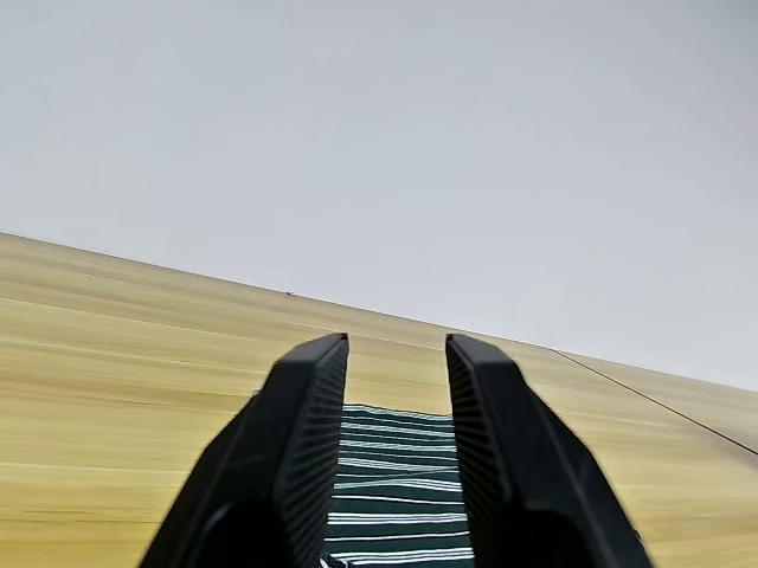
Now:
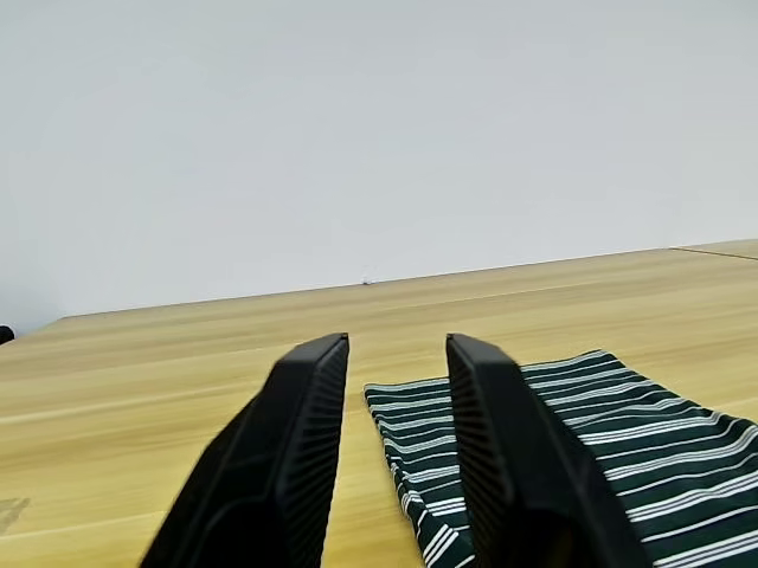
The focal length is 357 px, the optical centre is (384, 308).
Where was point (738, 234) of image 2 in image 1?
[602, 355]
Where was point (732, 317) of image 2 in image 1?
[575, 417]
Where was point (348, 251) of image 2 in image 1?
[283, 258]
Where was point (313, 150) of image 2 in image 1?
[281, 155]
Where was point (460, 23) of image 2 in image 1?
[444, 106]
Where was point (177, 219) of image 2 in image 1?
[112, 163]
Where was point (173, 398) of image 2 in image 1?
[40, 345]
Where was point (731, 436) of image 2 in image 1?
hidden
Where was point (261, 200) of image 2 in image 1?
[211, 179]
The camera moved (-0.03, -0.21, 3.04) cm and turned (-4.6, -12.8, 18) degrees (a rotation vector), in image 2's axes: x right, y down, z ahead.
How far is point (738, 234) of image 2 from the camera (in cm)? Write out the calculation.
Match in image 1: (602, 355)
Lens distortion: small
With the camera's turn undone = (602, 355) rotated by (4.6, 12.8, -18) degrees = (730, 236)
Disparity in x = 730 - 738 = -8 px, too small to triangulate
Depth: about 89.9 cm
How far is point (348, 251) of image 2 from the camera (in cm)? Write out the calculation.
Match in image 1: (283, 258)
Lens distortion: small
With the camera's turn undone = (283, 258) rotated by (4.6, 12.8, -18) degrees = (349, 252)
Disparity in x = 349 - 348 = 1 px, too small to triangulate
Depth: about 79.4 cm
